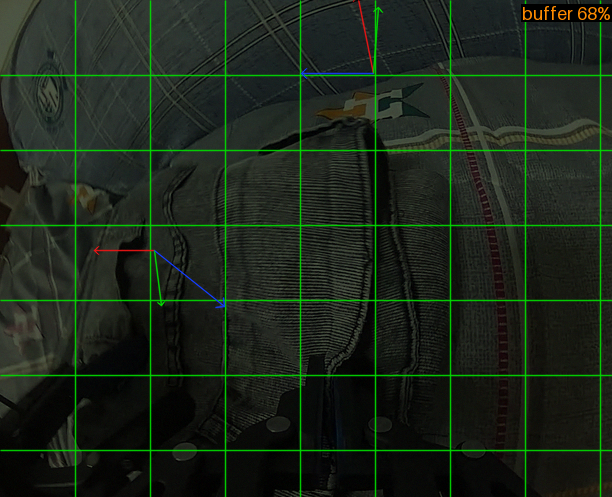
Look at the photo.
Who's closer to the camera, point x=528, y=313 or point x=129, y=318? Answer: Closer: point x=528, y=313
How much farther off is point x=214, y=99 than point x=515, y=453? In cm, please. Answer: That's about 25.1 centimetres.
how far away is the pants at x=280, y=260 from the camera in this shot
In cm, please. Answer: About 12.2 centimetres.
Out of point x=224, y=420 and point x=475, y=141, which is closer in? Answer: Point x=224, y=420 is closer.
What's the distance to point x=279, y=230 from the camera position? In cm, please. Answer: Somewhere near 12.4 centimetres.
